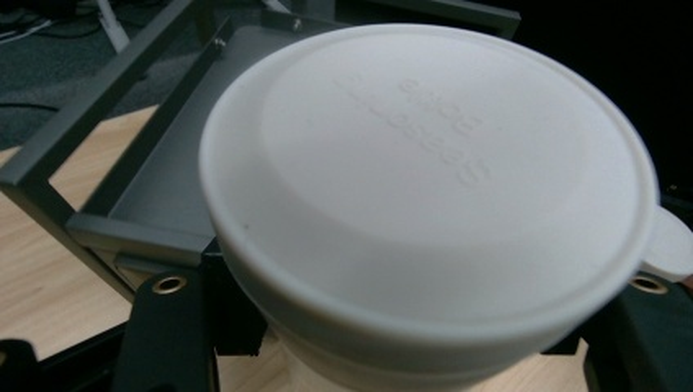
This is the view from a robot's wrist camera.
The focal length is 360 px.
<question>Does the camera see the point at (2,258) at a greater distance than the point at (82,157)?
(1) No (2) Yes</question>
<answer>(1) No</answer>
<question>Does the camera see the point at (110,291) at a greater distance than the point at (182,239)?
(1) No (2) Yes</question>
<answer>(2) Yes</answer>
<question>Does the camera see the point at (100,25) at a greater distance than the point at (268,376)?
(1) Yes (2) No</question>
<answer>(1) Yes</answer>
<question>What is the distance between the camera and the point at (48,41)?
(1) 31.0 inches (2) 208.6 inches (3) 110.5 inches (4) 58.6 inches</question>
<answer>(4) 58.6 inches</answer>
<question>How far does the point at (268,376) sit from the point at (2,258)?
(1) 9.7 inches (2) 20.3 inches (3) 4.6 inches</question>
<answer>(1) 9.7 inches</answer>
